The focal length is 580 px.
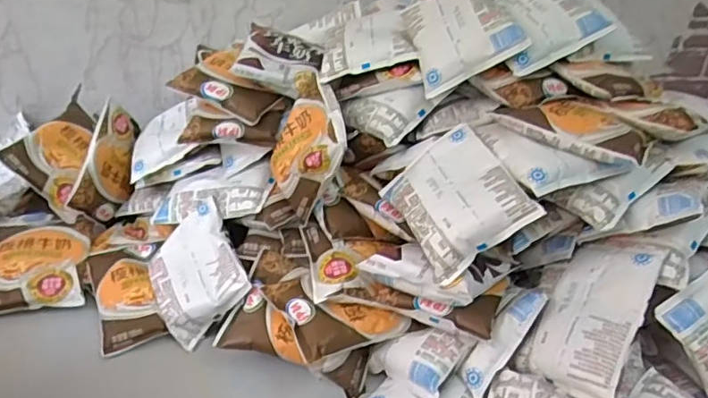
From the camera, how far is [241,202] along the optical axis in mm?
559

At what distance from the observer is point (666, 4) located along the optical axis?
0.873 meters

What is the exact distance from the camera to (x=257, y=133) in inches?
22.30

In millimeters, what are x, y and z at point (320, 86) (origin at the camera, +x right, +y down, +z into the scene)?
(-32, -107, 553)

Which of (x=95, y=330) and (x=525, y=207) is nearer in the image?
(x=525, y=207)

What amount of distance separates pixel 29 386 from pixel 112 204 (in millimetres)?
227

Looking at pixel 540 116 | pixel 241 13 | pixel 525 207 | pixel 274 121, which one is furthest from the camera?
pixel 241 13

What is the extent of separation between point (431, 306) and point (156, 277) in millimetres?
257

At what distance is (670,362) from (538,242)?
0.468 feet

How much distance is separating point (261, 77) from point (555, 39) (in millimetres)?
274

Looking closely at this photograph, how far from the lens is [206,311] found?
51.0 cm

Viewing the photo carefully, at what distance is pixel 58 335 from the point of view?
51.3cm

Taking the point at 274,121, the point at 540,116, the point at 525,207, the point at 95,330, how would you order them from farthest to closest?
the point at 274,121 > the point at 95,330 > the point at 540,116 > the point at 525,207

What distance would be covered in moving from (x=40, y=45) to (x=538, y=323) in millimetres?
604

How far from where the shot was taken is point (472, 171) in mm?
466

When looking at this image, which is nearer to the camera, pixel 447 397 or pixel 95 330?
pixel 447 397

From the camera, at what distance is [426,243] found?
0.445m

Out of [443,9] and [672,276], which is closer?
[672,276]

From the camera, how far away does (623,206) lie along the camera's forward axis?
451mm

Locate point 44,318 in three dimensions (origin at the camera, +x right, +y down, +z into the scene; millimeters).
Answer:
(-275, 106, 530)

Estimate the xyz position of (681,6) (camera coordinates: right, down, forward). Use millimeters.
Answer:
(506, -297, 880)

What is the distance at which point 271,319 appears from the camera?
487mm

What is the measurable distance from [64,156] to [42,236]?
91 millimetres
